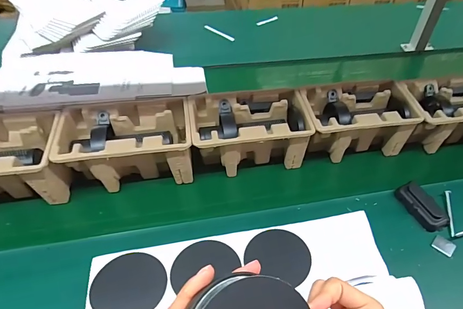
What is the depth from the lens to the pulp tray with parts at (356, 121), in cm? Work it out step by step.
Opposite edges: (314, 126), (422, 114)
Physical size across the line of sight: about 23.7 cm
Apparent size = sqrt((422 - 314)^2 + (126 - 114)^2) = 109 px
Focal length: about 320 px
Depth = focal length * physical size / apparent size = 320 * 23.7 / 109 = 69.6 cm
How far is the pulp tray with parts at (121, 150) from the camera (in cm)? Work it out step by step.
Opposite edges: (49, 154), (191, 140)
Physical size across the line of sight: about 27.2 cm
Apparent size = sqrt((191 - 49)^2 + (154 - 140)^2) = 143 px
Depth = focal length * physical size / apparent size = 320 * 27.2 / 143 = 60.9 cm
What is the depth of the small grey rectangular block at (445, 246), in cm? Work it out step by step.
Opposite edges: (433, 239), (454, 251)
Physical size across the line of sight: about 4.4 cm
Apparent size = sqrt((454 - 433)^2 + (251 - 239)^2) = 24 px
Depth = focal length * physical size / apparent size = 320 * 4.4 / 24 = 58.7 cm
